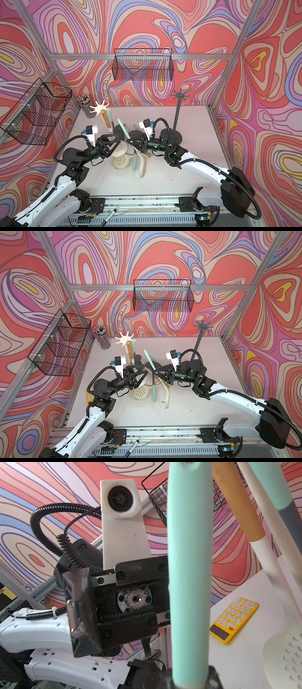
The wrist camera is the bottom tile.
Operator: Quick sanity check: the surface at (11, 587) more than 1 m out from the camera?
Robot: no
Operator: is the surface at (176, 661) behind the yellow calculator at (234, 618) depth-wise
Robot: no
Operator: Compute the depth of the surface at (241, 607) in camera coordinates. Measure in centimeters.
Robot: 53.0
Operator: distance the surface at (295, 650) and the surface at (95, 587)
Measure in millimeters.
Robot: 242
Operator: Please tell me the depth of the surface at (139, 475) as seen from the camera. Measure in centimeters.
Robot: 57.0
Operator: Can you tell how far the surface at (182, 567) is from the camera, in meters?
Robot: 0.066
